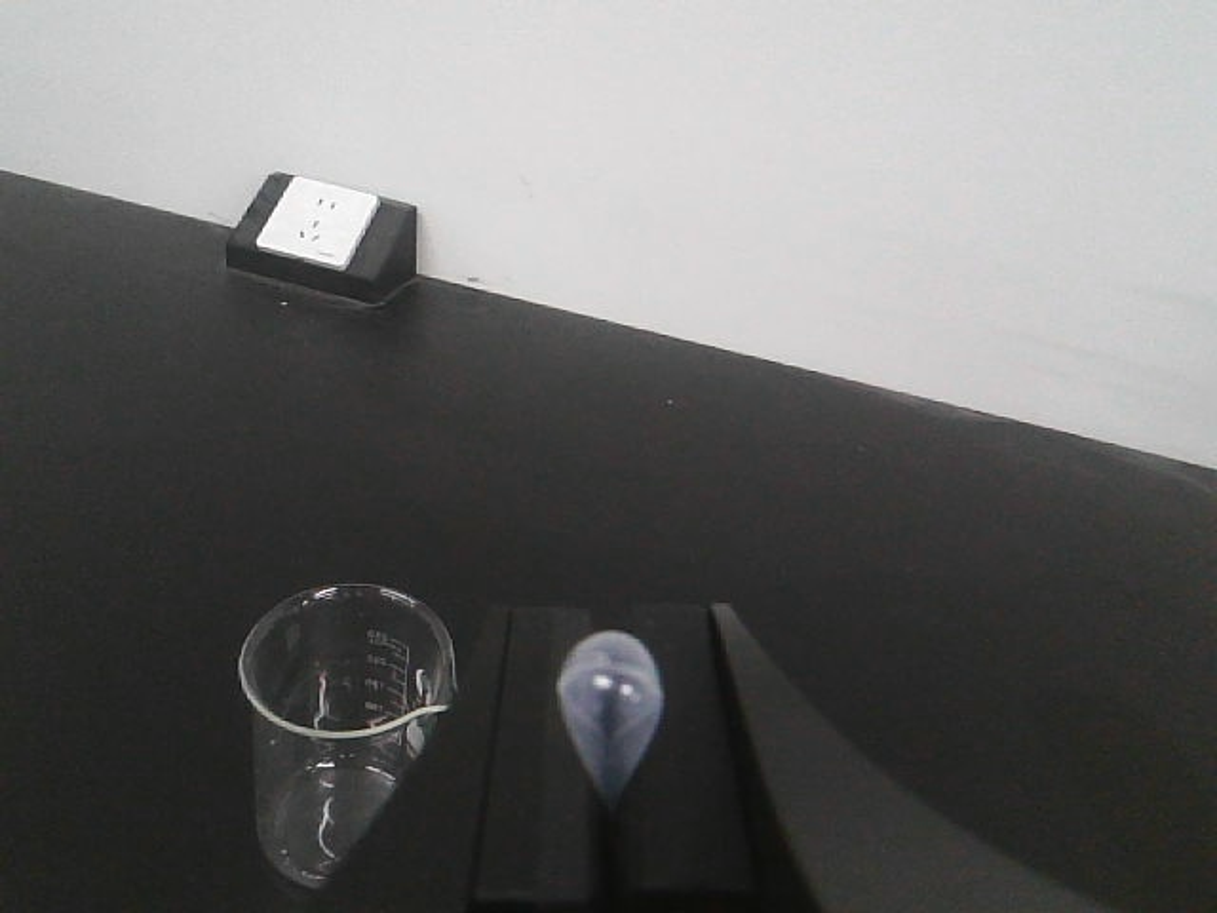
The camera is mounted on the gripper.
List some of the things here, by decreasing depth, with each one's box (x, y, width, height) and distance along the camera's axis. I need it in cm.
black power outlet box: [226, 173, 190, 131]; 83.4 cm
clear glass beaker: [238, 584, 218, 302]; 39.0 cm

